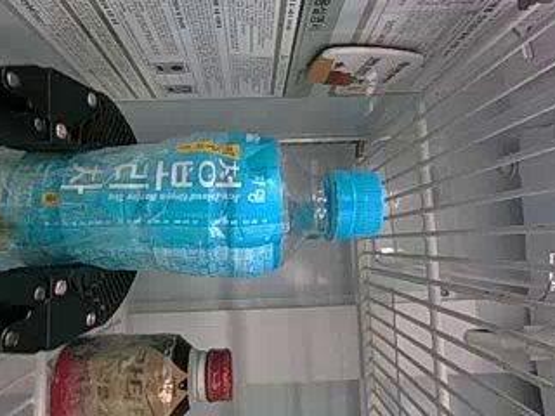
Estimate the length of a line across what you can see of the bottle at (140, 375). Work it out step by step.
Physical size ≈ 12.5 cm
Opposite edges: (52, 375), (231, 375)
Size in pixels = 231 - 52 = 179 px
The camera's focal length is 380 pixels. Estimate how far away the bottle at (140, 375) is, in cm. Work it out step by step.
Distance from the camera = focal length × physical size / size in pixels = 380 × 12.5 / 179 = 26.5 cm
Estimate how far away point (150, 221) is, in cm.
12.0
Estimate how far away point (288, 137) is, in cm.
42.0
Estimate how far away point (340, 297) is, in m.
0.446
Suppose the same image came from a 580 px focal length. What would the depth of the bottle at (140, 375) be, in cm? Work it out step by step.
Distance from the camera = focal length × physical size / size in pixels = 580 × 12.5 / 179 = 40.5 cm
